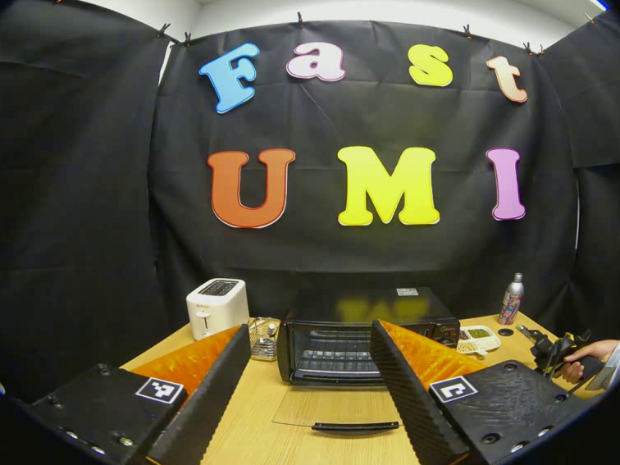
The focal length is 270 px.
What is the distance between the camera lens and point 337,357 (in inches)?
19.97

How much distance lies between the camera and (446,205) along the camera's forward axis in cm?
76.9

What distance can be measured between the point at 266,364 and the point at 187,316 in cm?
57.4

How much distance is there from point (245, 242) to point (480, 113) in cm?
101.9

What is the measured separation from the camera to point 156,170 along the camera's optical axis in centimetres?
85.7

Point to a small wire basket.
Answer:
[264,336]

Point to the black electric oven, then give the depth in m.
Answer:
[332,341], 0.568 m

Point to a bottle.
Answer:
[511,298]

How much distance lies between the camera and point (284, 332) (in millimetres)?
429

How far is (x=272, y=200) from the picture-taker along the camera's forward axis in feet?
2.786

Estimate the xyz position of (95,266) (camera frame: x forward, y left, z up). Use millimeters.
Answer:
(641, 700, -144)

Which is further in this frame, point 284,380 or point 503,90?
point 503,90

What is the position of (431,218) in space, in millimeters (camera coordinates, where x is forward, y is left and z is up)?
(780, -391, 46)

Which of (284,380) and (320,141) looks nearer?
(284,380)

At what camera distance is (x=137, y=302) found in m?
0.788

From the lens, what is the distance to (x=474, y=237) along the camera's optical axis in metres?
0.751

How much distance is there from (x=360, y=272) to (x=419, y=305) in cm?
34.1

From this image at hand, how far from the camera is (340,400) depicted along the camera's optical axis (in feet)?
1.327

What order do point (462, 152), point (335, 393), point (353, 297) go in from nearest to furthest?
point (335, 393) < point (353, 297) < point (462, 152)

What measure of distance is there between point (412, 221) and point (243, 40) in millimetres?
1091

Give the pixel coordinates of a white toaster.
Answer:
(217, 306)
